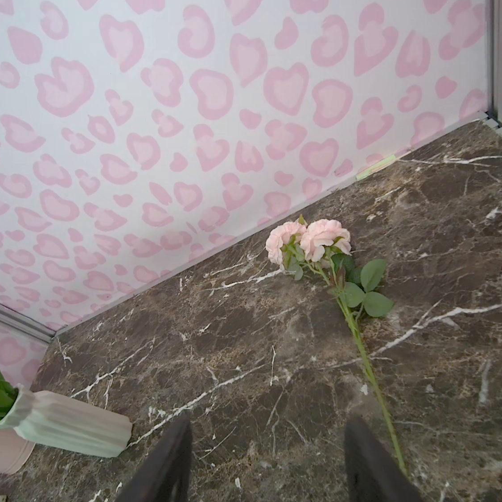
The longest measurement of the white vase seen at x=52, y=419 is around 7 inches.
